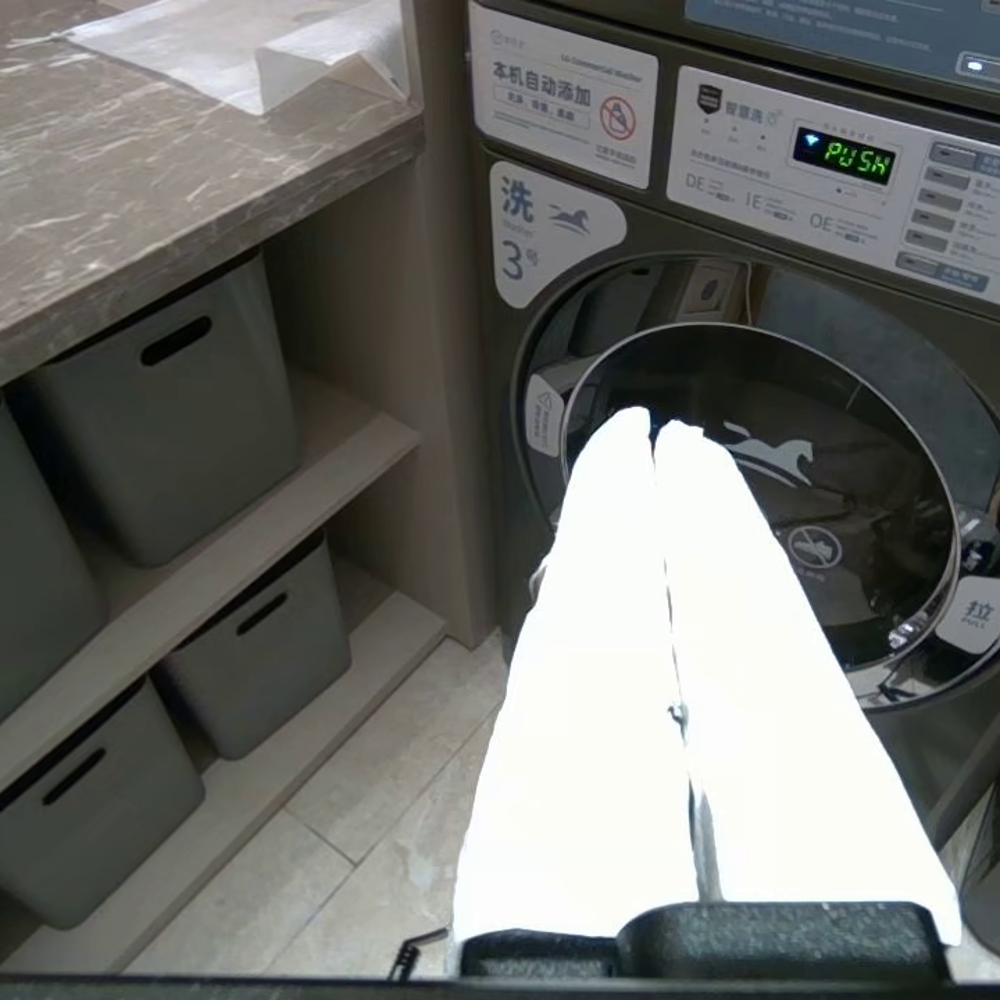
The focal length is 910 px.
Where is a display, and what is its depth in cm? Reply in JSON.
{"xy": [824, 150], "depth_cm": 62.2}
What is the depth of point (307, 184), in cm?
75.5
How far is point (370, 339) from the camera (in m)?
1.10
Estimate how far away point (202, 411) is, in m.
0.92
